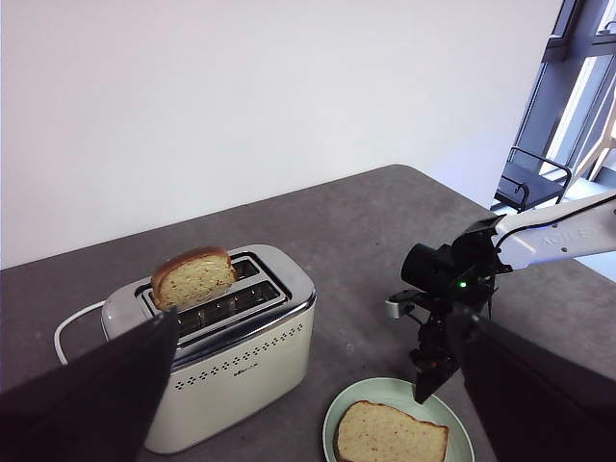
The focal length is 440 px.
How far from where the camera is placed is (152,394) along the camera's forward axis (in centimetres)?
9.9

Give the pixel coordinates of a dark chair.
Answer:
(529, 177)

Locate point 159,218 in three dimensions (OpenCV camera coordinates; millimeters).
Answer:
(-341, -30, 958)

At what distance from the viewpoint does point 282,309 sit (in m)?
0.536

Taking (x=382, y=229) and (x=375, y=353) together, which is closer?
(x=375, y=353)

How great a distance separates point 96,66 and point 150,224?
342 millimetres

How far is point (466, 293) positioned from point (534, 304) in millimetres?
375

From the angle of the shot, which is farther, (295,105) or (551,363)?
(295,105)

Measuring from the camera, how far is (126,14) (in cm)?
71.5

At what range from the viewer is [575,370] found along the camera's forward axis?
0.081 m

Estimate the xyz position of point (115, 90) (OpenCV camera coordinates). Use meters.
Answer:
(-0.348, -0.246, 0.768)

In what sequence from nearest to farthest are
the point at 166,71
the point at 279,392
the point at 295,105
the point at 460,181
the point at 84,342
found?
the point at 279,392 < the point at 84,342 < the point at 166,71 < the point at 295,105 < the point at 460,181

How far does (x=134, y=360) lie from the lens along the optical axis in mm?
92

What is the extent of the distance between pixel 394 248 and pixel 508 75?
85.3 cm

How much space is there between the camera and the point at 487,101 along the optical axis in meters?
1.442

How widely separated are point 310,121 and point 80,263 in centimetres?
58.5

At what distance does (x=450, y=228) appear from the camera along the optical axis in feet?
3.408

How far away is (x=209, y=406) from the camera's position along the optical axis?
0.528 metres
